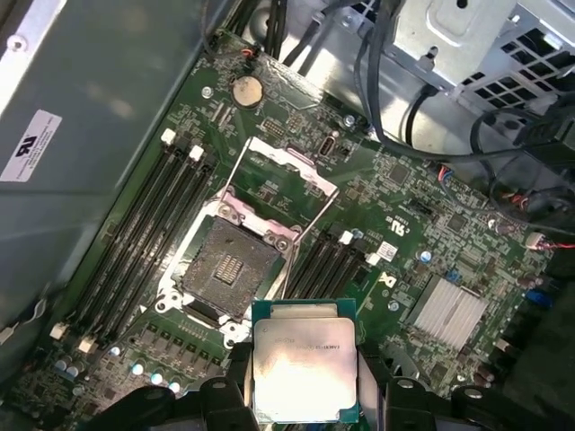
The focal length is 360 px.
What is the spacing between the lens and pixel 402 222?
0.264 m

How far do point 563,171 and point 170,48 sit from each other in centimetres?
24.6

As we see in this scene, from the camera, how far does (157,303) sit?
0.822ft

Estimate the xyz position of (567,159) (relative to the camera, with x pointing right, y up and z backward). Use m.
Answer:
(0.161, 0.034, -0.201)

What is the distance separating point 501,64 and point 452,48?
2.97 inches

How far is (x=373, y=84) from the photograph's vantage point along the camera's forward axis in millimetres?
202

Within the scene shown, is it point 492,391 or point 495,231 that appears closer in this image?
point 492,391

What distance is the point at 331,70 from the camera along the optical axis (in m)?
0.264

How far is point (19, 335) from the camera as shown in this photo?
0.721 ft

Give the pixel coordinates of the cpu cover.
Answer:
[296, 166]

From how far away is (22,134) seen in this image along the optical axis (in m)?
0.126

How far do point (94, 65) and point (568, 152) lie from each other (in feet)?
0.787

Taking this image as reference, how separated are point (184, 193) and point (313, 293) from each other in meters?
0.115

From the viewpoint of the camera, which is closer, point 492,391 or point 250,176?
point 492,391

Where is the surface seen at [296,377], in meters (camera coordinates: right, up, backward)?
(0.005, -0.066, -0.147)

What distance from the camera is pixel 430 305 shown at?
26.0cm

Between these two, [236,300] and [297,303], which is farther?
[236,300]

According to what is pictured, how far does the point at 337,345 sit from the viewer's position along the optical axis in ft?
0.488
